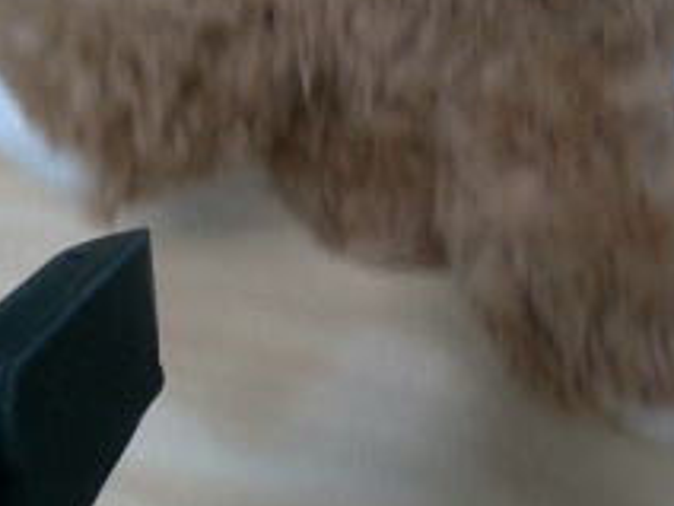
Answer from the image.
Depth reading at the surface at (240,342)? [centimetres] No need to be exact. Write numbers in words. Answer: Twenty-two centimetres
how far is it the surface at (465,17) to the surface at (621,100)
[centimetres] No need to be exact. Write numbers in words. Answer: Four centimetres
How much is the distance from the surface at (478,198) to the surface at (240,342)? [centimetres] No need to be exact. Write numbers in words. Answer: Nine centimetres
Give me the depth of the surface at (478,198). [centimetres] No need to be exact. Write numbers in words. Answer: Eighteen centimetres
What is the direct line distance between the surface at (135,249) and the surface at (554,173)? [centimetres] No need to be exact. Write numbers in words. Answer: Twelve centimetres
Please report the distance between the lens and the surface at (252,482). [centimetres] No need to be exact. Write numbers in words. Answer: Nineteen centimetres
which one closer to camera, the surface at (554,173) or the surface at (135,249)? Answer: The surface at (135,249)
